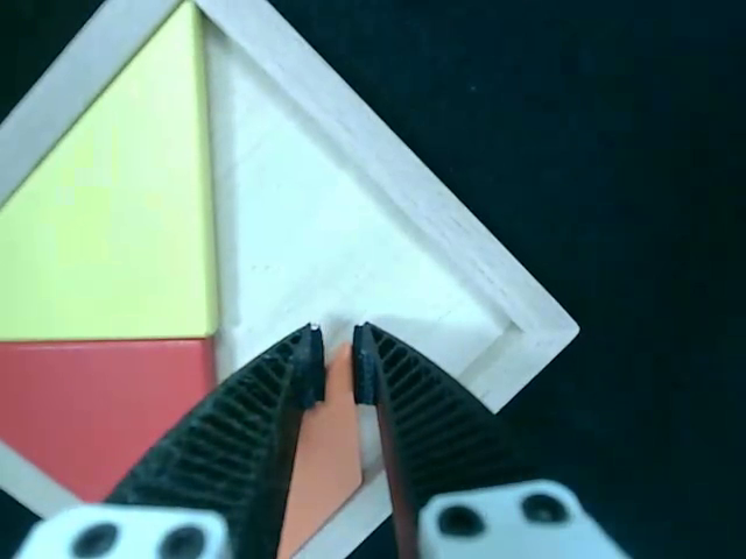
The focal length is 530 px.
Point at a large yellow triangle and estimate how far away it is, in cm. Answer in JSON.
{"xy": [105, 223], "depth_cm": 12.2}
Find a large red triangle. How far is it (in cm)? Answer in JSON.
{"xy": [93, 409], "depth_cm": 13.2}
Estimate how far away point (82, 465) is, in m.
0.134
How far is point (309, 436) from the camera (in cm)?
13.7
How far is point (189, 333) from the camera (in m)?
0.128
